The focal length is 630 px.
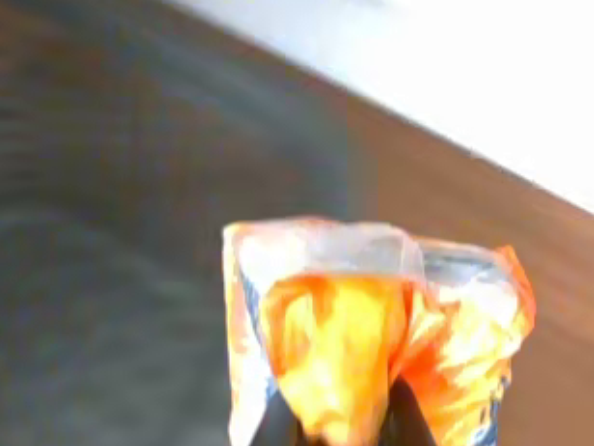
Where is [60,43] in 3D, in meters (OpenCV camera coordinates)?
(-0.231, -0.177, 0.629)

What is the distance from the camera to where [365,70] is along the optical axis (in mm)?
675

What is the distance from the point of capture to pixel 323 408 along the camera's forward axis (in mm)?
80

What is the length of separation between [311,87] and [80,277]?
0.32 metres

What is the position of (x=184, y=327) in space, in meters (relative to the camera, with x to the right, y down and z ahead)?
(-0.090, 0.084, 0.520)

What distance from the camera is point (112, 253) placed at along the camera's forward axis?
1.776 feet

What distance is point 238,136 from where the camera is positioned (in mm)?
639

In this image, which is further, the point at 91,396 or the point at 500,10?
the point at 500,10

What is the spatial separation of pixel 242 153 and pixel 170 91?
0.331ft

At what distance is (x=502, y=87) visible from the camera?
1.975ft

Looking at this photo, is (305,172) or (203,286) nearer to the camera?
(203,286)

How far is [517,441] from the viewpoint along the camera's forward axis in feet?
1.78

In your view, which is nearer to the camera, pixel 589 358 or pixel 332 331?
pixel 332 331

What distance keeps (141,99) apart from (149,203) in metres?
0.12

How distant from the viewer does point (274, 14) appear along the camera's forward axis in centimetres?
66.9

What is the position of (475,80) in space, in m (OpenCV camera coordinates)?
(0.180, -0.144, 0.612)

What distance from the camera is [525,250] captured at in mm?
636

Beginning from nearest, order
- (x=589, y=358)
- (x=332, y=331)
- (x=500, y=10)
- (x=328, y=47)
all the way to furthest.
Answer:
(x=332, y=331) → (x=500, y=10) → (x=589, y=358) → (x=328, y=47)

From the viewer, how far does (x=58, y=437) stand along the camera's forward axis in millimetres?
467

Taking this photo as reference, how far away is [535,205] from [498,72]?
0.16m

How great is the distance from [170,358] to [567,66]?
16.85 inches

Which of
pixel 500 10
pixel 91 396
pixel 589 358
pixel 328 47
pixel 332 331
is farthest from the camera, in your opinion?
pixel 328 47

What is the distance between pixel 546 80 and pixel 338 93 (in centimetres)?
22.5
